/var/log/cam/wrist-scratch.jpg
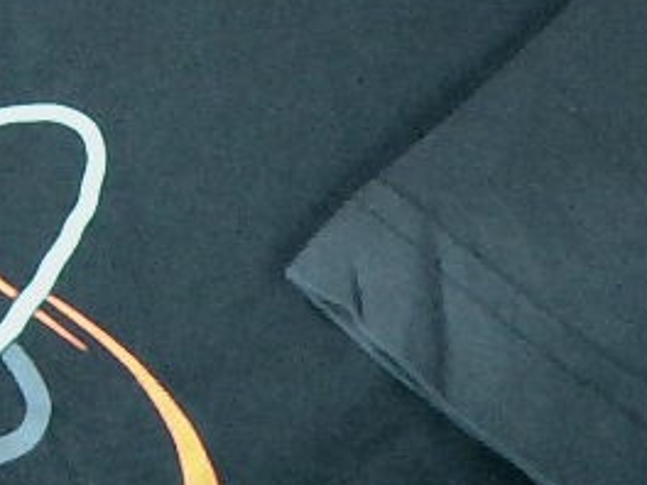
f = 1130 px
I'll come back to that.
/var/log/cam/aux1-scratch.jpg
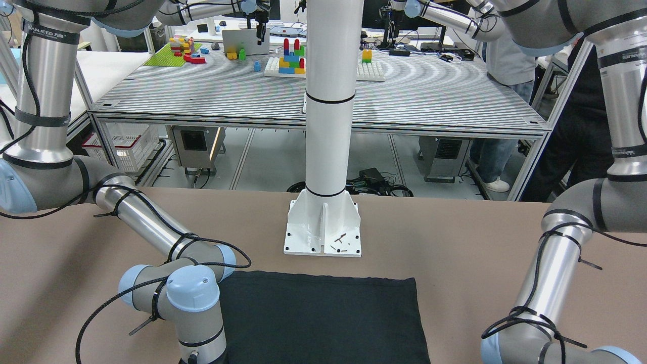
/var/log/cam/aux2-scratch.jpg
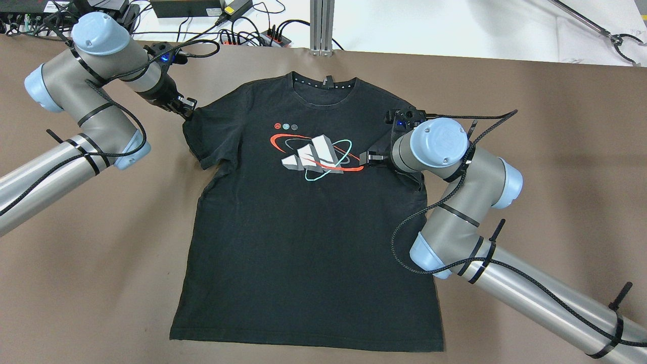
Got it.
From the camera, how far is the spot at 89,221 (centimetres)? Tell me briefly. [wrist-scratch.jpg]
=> Estimated at 22.7 cm.
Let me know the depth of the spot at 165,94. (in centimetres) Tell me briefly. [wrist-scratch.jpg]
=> Estimated at 23.0 cm.
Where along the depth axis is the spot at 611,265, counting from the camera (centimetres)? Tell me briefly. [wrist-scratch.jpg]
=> That's 19.6 cm.
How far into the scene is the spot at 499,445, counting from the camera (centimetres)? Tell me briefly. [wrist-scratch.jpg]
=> I'd say 19.4 cm.
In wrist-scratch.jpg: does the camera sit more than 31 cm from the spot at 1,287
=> no
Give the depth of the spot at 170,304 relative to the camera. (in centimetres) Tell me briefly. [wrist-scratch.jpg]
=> I'd estimate 22.0 cm.
